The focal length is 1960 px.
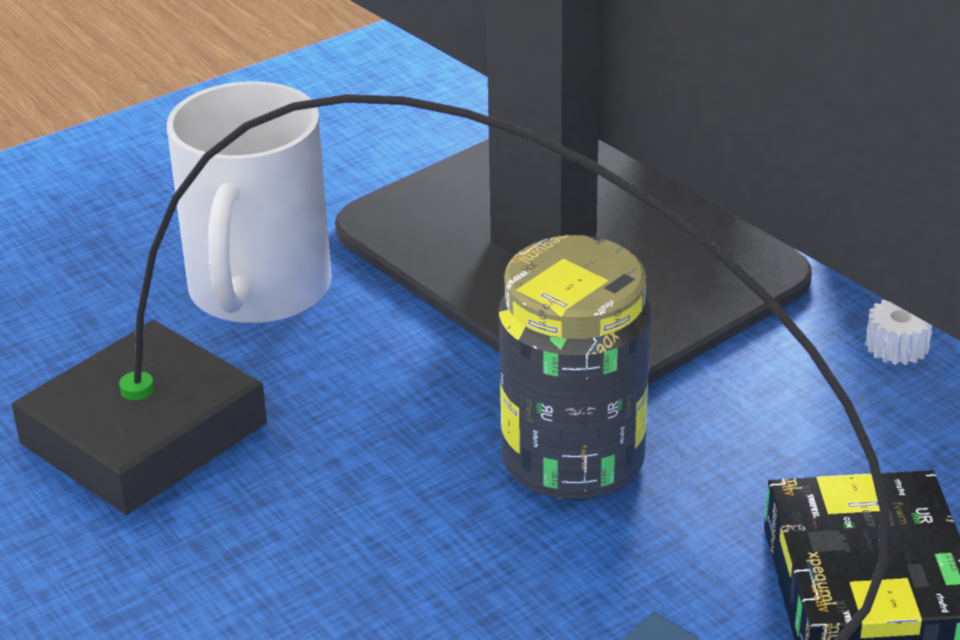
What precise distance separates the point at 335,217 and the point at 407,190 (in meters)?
0.042

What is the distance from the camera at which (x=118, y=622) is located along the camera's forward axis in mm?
832

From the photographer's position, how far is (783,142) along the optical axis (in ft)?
2.868

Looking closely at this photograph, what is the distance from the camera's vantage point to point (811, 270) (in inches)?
40.08

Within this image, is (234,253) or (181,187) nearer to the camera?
(181,187)

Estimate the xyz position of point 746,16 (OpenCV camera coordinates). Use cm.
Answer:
(11.7, -13.3, 86.0)

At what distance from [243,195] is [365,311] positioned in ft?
0.312

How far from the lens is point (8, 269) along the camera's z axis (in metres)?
1.047

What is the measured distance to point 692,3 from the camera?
2.900 feet

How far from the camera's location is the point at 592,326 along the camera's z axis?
0.829 meters

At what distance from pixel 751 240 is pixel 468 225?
0.495 ft

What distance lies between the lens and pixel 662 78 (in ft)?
3.023

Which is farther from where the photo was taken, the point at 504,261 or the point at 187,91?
the point at 187,91

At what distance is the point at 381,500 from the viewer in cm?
89.2

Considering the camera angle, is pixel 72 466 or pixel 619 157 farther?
pixel 619 157

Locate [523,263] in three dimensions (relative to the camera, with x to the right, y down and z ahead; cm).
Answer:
(1.9, -2.5, 85.4)

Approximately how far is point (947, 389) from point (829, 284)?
0.327 feet
